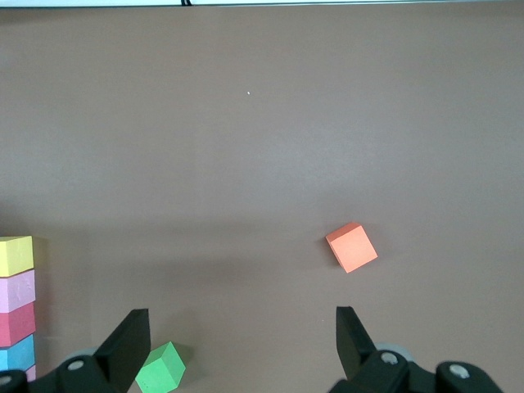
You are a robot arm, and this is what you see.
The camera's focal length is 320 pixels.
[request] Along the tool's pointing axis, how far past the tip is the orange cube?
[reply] around 369 mm
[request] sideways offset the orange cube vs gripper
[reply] 165 mm right
